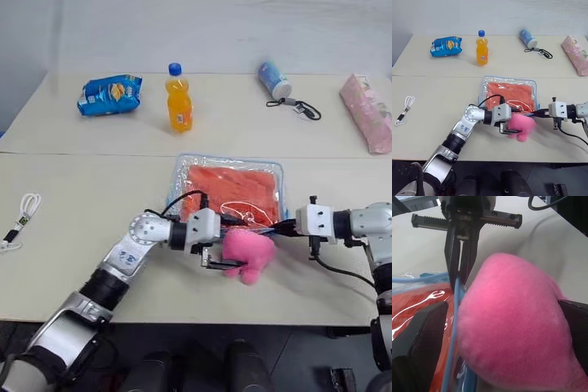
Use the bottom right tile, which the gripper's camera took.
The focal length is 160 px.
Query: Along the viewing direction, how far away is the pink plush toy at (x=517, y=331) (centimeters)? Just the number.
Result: 6.9
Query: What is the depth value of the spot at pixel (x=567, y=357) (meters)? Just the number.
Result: 0.076
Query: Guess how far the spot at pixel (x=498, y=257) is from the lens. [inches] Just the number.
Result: 4.0
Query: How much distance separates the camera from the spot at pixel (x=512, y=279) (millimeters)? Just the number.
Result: 86
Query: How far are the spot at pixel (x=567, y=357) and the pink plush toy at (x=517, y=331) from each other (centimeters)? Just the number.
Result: 2.9
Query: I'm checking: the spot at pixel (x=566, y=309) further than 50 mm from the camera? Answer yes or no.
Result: Yes
